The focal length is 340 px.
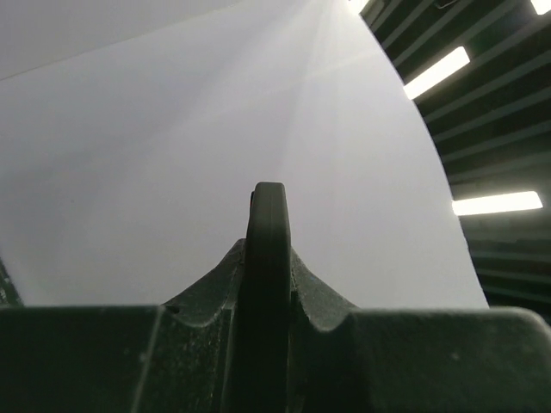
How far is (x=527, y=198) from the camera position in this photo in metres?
2.02

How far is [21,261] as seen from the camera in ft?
2.19

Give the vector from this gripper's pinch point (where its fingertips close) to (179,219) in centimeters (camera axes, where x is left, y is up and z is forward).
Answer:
(19.1, -0.4, 57.6)

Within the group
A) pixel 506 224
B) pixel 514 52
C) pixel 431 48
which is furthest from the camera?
pixel 506 224

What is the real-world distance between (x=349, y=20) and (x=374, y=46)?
0.305 feet

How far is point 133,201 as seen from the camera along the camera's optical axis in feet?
2.35

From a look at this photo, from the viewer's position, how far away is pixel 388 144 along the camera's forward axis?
2.645ft

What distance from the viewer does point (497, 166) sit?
2203mm

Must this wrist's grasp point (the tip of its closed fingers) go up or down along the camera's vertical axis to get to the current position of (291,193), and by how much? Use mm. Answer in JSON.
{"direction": "up", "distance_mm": 55}

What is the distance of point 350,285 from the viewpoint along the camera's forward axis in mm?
773

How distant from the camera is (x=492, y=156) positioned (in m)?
2.19

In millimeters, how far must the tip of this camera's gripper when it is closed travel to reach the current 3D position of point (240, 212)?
596

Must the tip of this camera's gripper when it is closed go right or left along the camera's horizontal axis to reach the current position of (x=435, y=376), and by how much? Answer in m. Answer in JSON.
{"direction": "right", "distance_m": 0.017}

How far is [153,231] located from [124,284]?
125mm

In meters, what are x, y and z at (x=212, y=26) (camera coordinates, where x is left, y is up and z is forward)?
(0.134, 0.432, 0.790)

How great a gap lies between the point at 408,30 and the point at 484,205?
4.176ft

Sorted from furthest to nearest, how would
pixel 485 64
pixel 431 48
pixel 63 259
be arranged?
1. pixel 431 48
2. pixel 485 64
3. pixel 63 259

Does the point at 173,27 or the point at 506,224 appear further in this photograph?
the point at 506,224

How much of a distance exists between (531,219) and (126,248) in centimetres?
250.4

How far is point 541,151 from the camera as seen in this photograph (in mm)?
1911

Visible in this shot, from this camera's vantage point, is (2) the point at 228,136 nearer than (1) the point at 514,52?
Yes

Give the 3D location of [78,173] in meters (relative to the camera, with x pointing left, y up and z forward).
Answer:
(0.402, 0.076, 0.707)

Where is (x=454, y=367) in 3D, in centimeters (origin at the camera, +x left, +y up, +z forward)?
(-1.7, -1.5, 3.1)

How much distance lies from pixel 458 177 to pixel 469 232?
19.66 inches

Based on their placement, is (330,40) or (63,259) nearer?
(63,259)

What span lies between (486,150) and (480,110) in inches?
11.04

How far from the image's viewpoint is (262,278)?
3.82 inches
